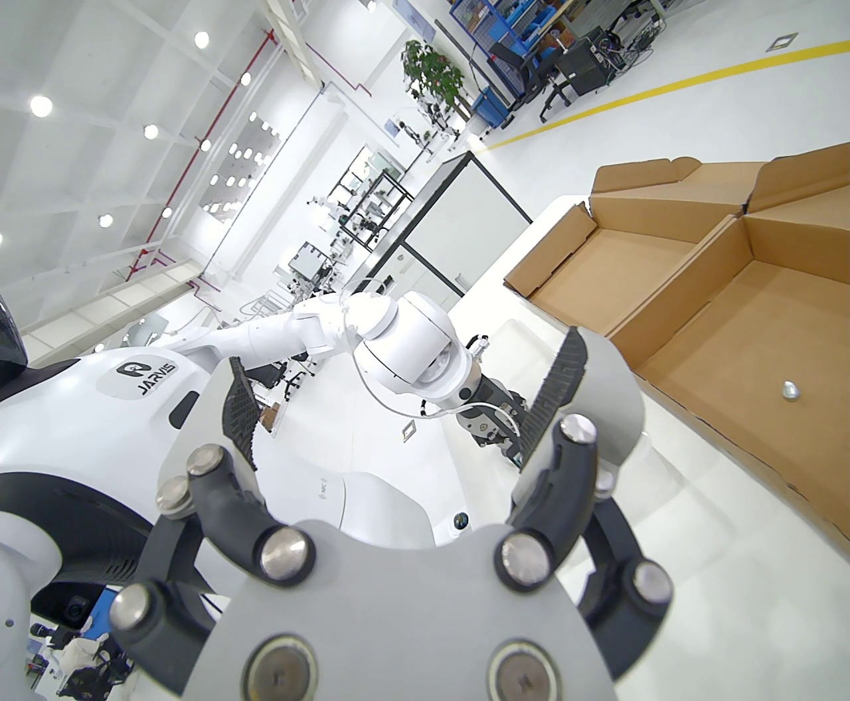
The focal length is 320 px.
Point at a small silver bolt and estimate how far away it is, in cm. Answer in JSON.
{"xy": [576, 427], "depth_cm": 7.7}
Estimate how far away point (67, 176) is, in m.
3.63
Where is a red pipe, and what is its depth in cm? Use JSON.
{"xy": [269, 35], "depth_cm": 481.1}
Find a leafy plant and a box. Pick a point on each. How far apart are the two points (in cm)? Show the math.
Leafy plant: at (432, 74), depth ≈ 357.4 cm
Box: at (727, 312), depth ≈ 34.8 cm
Gap across the image ≈ 306.4 cm
Depth gap = 357.4 − 34.8 = 322.6 cm
Straight-line distance = √(gap across the image² + depth gap²) = √(306.4² + 322.6²) = 444.9 cm
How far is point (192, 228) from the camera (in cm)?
566.2
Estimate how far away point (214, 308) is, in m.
5.88
